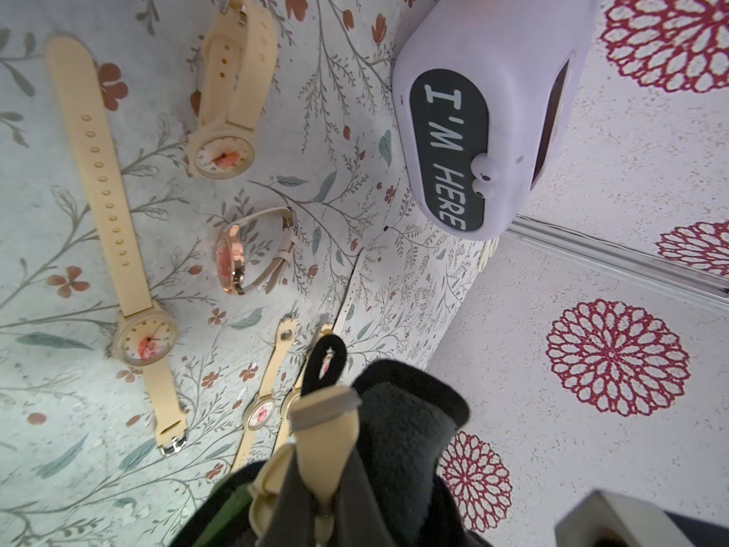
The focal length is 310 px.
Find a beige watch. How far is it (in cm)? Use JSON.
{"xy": [147, 331], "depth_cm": 16.5}
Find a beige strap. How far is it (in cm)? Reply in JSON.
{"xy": [68, 58], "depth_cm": 10.8}
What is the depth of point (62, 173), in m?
0.12
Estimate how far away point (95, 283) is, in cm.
14.3
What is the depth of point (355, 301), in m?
0.33
